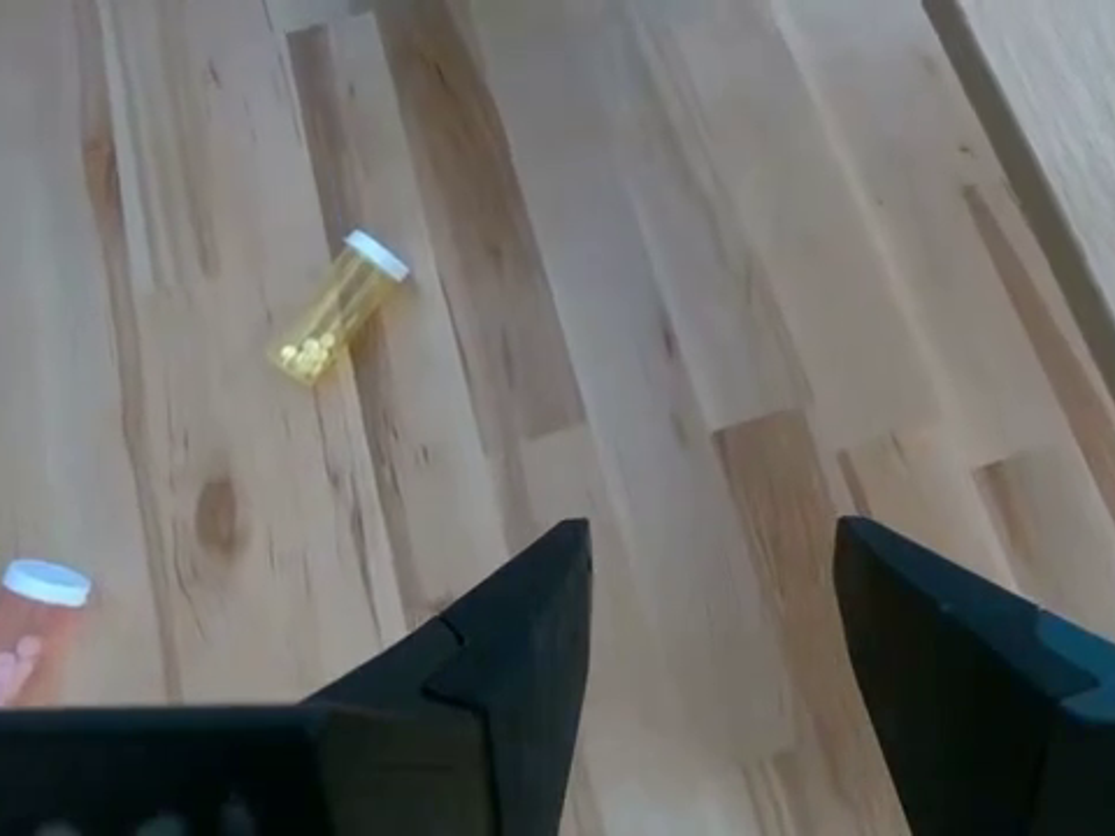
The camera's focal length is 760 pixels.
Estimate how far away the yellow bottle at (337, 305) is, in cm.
31.7
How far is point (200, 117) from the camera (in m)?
0.345
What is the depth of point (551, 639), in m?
0.078
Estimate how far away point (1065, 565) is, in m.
0.278
